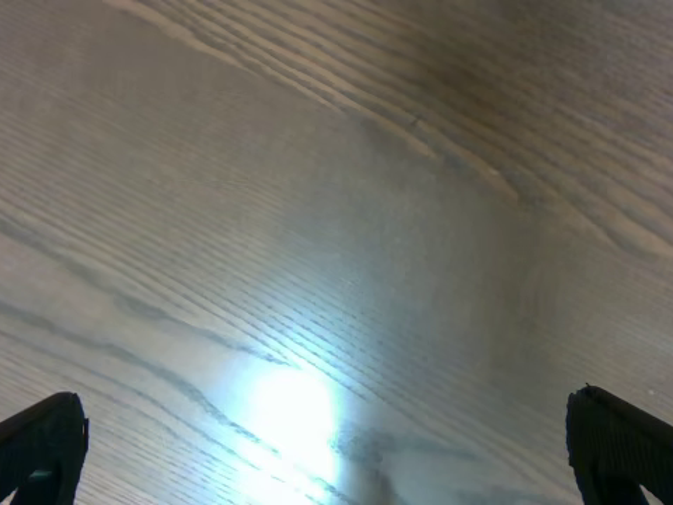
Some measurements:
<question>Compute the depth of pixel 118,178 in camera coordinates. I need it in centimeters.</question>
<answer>34.3 centimeters.</answer>
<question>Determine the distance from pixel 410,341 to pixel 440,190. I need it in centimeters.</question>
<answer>11.2 centimeters.</answer>
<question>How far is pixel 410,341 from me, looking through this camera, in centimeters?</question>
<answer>33.2 centimeters.</answer>
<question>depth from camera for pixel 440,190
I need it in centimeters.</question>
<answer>32.4 centimeters.</answer>
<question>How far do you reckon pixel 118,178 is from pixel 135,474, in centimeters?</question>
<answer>23.0 centimeters.</answer>
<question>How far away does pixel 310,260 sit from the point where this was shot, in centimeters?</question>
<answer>33.5 centimeters.</answer>
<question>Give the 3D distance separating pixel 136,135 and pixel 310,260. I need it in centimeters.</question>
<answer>16.0 centimeters.</answer>
